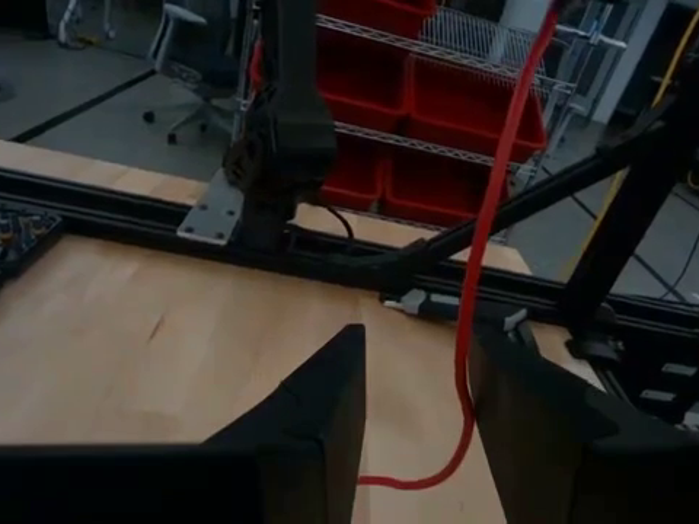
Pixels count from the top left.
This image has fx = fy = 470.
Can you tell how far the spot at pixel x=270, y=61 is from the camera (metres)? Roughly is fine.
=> Around 0.42 metres.
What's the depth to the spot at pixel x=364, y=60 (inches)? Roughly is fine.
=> Around 72 inches.
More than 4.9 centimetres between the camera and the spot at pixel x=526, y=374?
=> Yes.
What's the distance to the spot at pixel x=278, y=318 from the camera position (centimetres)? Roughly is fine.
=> Around 43 centimetres.
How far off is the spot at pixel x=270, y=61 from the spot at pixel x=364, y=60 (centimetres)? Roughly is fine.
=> Around 153 centimetres.
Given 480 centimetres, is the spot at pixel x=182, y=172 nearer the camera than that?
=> Yes.
